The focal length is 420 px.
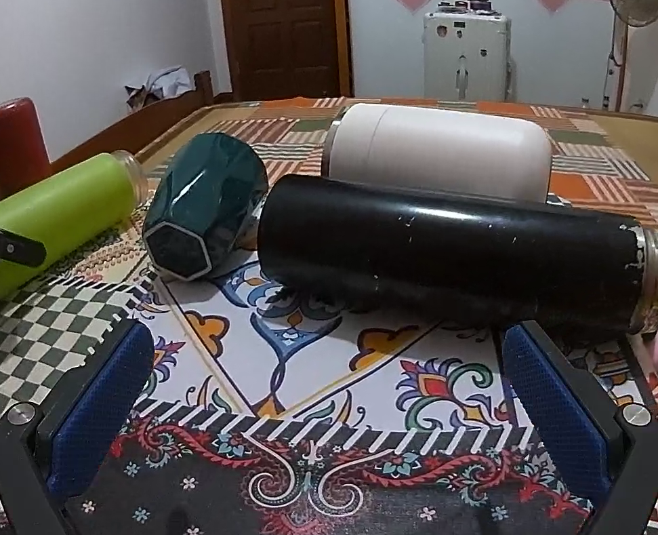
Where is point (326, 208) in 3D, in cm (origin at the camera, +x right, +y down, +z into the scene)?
(-0.1, -2.7, 19.4)

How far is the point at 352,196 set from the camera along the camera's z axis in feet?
0.64

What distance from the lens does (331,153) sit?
0.25m

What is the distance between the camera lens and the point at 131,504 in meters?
0.13

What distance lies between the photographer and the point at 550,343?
9.7cm

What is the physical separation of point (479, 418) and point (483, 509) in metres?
0.04

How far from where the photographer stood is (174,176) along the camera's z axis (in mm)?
243

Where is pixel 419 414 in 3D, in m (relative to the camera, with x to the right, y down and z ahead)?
(0.037, 0.062, 0.165)

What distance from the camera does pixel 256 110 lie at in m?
1.25

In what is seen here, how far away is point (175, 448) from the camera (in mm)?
153

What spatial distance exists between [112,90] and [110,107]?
8.2 cm

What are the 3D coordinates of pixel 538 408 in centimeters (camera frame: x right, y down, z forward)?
(5.1, 3.6, 9.1)

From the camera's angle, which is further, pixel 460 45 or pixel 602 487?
pixel 460 45

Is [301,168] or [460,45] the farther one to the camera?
[460,45]

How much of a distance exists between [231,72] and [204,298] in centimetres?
281.6

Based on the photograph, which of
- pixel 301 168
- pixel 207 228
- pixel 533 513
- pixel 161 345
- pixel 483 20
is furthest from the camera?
pixel 483 20

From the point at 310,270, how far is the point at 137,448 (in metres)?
0.12

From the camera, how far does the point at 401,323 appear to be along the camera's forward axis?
8.32 inches

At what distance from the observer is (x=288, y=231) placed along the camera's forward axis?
199 mm

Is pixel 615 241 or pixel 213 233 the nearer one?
pixel 615 241

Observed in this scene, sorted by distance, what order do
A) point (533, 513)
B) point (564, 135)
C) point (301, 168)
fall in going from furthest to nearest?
point (564, 135) → point (301, 168) → point (533, 513)

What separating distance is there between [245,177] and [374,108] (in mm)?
95

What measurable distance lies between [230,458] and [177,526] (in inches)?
1.43
